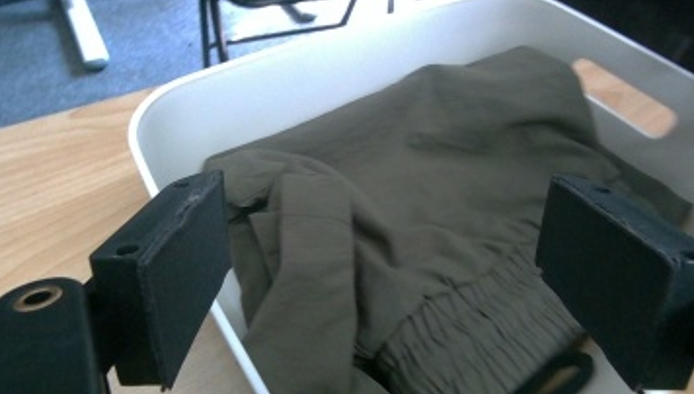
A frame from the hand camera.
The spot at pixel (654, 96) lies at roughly 24.9 cm from the camera.
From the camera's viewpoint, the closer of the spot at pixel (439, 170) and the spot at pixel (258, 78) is the spot at pixel (258, 78).
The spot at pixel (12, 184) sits 26.1 cm from the camera.
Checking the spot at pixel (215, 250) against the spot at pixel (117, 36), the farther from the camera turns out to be the spot at pixel (117, 36).
